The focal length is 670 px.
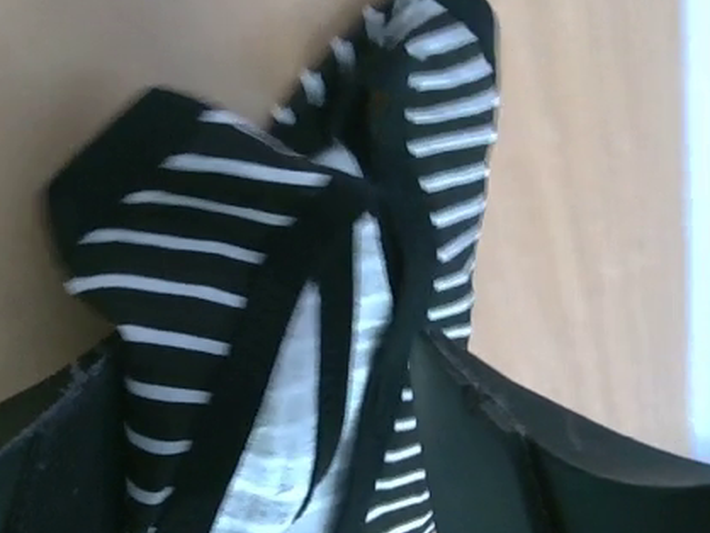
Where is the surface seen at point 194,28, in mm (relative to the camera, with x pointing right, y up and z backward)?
(-32, 48, -132)

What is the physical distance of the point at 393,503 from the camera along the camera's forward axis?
0.195 m

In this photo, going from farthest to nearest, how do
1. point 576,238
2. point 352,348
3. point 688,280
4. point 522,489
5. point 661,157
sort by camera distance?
1. point 688,280
2. point 661,157
3. point 576,238
4. point 352,348
5. point 522,489

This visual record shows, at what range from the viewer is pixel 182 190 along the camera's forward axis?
4.99 inches

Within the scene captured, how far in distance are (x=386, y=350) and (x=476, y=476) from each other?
7.4cm

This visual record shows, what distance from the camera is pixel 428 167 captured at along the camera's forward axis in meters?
0.175

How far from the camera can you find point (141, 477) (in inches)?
4.97

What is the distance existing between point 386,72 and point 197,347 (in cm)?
8.0

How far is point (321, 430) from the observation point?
15.1cm

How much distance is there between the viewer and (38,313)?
0.128m

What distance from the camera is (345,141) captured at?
16.1 cm

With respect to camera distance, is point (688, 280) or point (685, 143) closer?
point (685, 143)

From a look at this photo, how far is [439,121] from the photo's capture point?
174 millimetres

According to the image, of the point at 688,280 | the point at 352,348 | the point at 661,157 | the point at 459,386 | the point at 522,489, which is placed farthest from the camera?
the point at 688,280

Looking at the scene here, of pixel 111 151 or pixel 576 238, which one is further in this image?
pixel 576 238

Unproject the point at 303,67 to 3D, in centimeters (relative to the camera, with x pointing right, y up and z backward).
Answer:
(-1.2, 4.7, -15.4)

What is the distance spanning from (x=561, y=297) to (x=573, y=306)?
14 millimetres

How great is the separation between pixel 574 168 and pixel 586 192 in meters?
0.018

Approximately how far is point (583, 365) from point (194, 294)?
256 millimetres

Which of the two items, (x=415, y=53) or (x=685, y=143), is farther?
(x=685, y=143)

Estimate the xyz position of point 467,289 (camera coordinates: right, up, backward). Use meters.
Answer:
(0.033, -0.007, -0.202)

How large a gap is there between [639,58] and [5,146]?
241 mm

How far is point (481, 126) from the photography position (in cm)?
18.6
